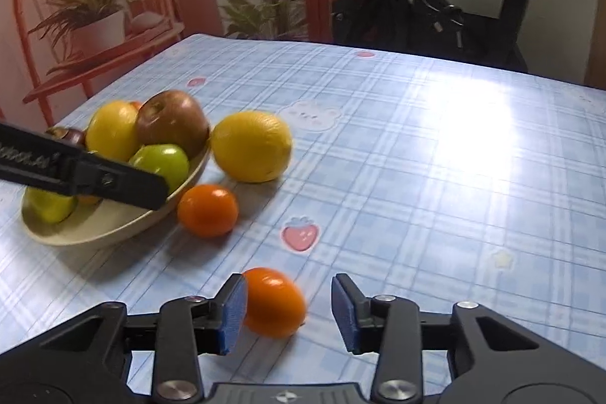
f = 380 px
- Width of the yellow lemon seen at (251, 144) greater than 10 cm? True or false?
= False
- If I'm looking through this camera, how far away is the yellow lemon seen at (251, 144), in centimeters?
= 27.7
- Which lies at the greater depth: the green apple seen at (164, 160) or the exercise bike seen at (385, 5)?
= exercise bike
